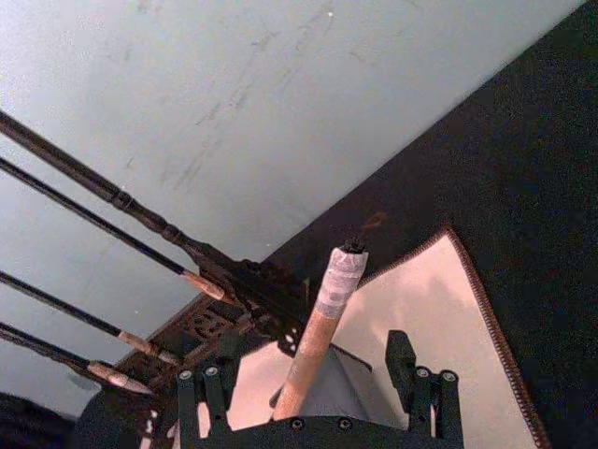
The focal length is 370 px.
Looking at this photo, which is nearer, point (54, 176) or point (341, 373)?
point (341, 373)

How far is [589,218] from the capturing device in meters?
0.208

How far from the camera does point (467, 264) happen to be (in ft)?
0.828

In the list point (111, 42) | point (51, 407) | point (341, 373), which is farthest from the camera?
point (51, 407)

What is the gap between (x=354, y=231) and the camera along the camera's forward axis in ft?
1.281

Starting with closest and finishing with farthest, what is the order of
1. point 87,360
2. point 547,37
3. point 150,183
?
1. point 547,37
2. point 87,360
3. point 150,183

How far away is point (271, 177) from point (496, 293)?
0.288m

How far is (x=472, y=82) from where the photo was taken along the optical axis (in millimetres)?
362

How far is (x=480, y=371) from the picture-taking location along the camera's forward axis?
20.6 centimetres

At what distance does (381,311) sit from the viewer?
0.292 m

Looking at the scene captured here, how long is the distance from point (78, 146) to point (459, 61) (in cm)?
42.6

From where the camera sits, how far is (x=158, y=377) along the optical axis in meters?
0.414

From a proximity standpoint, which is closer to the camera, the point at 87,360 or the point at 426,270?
the point at 426,270

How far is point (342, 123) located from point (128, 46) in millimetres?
227

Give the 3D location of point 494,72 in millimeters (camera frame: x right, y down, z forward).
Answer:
(193, -148, 355)

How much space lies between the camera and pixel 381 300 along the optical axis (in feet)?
0.979

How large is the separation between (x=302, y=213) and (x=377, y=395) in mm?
278

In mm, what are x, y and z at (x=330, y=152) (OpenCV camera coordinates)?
(38, -82, 422)

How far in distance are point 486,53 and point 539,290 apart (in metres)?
0.246

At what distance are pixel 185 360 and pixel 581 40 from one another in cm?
45.3

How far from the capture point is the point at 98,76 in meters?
0.377

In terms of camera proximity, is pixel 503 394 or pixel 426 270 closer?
pixel 503 394

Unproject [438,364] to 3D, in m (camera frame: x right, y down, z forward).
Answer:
(0.089, 0.087, 0.229)
